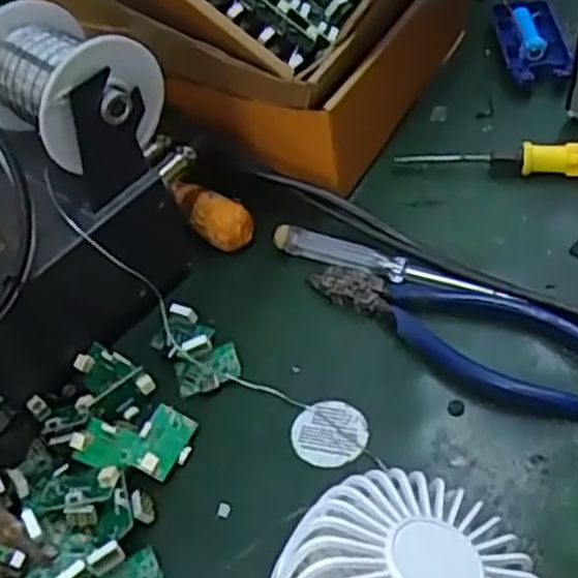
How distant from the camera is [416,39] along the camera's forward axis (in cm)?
56.0

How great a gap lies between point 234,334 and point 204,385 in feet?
0.109

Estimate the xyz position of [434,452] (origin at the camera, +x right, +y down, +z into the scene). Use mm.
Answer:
(66, 73, 353)

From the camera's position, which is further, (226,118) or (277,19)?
(226,118)

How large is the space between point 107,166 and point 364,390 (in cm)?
16.0

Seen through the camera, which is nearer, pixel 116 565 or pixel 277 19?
pixel 116 565

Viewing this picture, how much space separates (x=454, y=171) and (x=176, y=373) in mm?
203

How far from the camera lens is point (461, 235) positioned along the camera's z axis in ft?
1.395

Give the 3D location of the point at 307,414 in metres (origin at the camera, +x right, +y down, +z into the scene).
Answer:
(0.009, 0.058, 0.371)

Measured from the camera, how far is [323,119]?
409 millimetres

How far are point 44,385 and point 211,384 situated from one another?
8.1 centimetres

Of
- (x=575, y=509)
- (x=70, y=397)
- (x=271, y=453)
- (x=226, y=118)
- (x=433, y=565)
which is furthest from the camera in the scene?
(x=226, y=118)

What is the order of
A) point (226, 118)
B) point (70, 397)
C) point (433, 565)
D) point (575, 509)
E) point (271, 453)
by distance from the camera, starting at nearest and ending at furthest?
point (433, 565), point (575, 509), point (271, 453), point (70, 397), point (226, 118)

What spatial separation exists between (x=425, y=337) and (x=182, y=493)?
5.22 inches

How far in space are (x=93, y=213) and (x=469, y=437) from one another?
0.667 ft

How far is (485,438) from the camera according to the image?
35.5 centimetres

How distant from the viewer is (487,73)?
0.514m

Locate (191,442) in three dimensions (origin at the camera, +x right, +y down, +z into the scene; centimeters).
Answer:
(-4.3, 6.9, 36.8)

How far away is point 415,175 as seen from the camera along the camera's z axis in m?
0.466

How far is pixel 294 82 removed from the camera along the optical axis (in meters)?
0.390

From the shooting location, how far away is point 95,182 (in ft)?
1.209

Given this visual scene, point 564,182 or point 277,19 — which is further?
point 564,182

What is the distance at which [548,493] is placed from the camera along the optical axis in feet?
1.094
